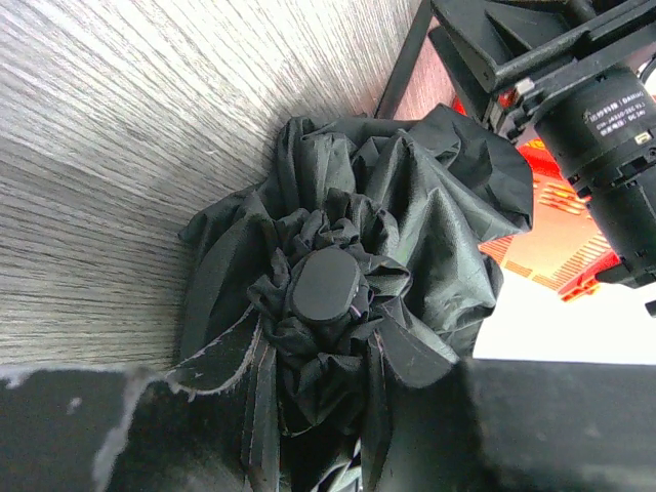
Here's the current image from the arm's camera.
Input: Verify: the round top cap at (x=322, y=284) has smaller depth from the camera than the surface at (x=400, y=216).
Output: yes
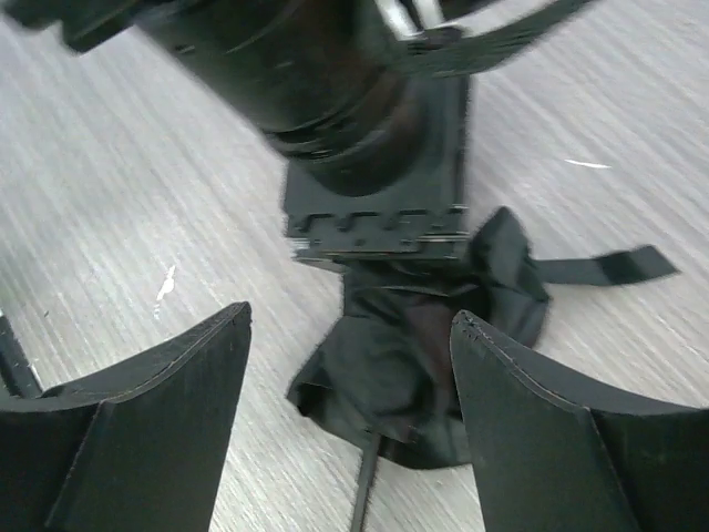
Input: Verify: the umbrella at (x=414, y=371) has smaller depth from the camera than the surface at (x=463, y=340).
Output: no
